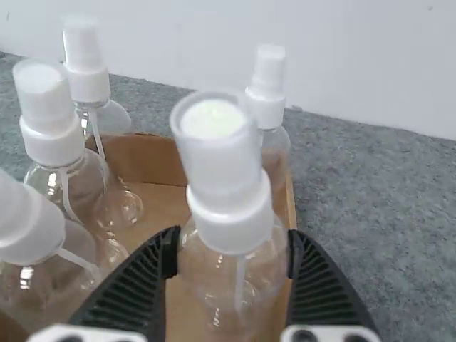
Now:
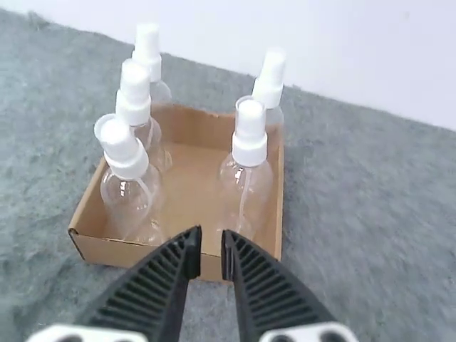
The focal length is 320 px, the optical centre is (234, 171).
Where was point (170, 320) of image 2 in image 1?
on the gripper
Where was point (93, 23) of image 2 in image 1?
[52, 50]
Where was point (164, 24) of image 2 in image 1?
[135, 44]
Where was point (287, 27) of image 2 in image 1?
[281, 36]
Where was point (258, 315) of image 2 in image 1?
on the gripper
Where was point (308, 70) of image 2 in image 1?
[310, 87]
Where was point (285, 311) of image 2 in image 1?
on the gripper
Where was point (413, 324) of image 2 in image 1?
out of view
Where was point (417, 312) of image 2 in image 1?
out of view
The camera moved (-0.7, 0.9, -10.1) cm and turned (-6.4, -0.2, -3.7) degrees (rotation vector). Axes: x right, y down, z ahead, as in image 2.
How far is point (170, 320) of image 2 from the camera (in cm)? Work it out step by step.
Match in image 1: it moves with the camera, so can't triangulate
Estimated depth ≈ 9.1 cm
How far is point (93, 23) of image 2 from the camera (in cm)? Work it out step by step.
Match in image 1: (52, 50)
Lens distortion: small
Without the rotation = (52, 50) rotated by (6.4, 0.2, 3.7) degrees = (54, -5)
Parallax in x = 54 - 93 = -39 px
Pixels from centre = 54 - 234 = -180 px
Depth = (focal length * move right - pixels from centre * move ahead) / parallax = (320 * (-0.7) - (-180) * (-10.1)) / (-39) = (-224 - 1818) / (-39) = -2042 / (-39) = 52.4 cm
